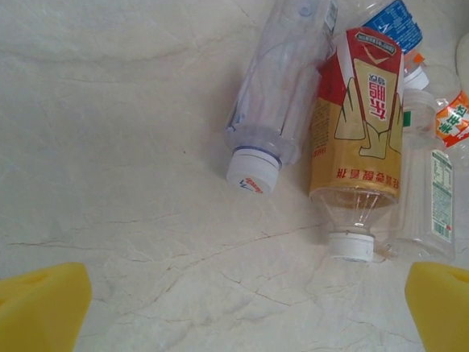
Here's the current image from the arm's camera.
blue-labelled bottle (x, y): [392, 20]
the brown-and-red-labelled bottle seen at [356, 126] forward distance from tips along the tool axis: 143 millimetres
